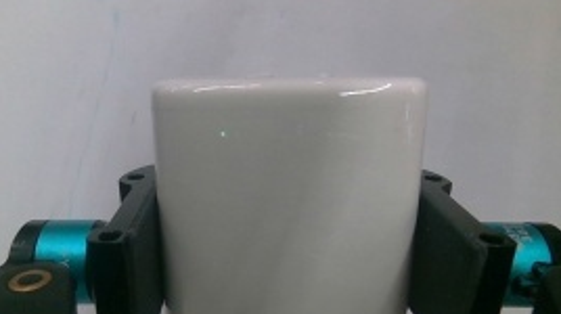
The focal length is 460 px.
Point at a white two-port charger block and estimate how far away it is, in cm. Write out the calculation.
Position in the image: (289, 153)
Opposite edges: (160, 212), (415, 212)
Apparent size = 415 − 160 = 255 px
Physical size ≈ 5.0 cm
Depth = focal length × physical size / apparent size = 460 × 5.0 / 255 = 9.0 cm
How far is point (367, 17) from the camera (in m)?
0.294
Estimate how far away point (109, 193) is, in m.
0.277
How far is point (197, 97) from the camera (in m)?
0.081
